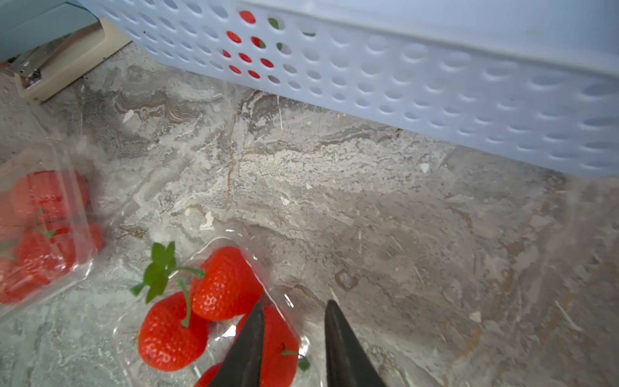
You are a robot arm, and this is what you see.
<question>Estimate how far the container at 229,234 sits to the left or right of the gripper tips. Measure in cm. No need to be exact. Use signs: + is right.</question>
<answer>-5</answer>
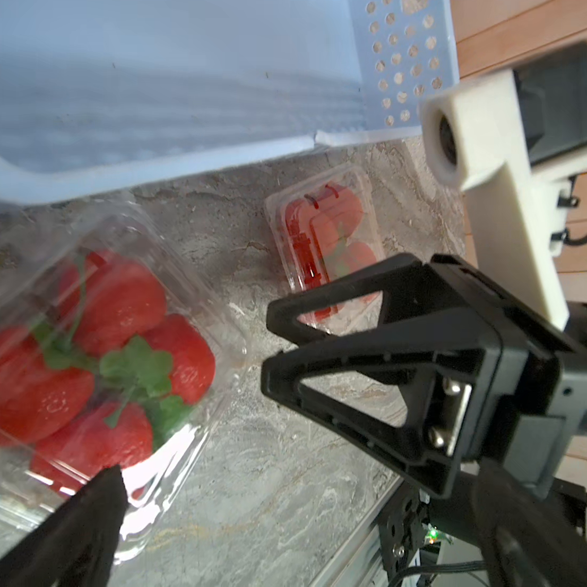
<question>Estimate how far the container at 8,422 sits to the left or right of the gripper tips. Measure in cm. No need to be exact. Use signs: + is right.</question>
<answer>-9</answer>
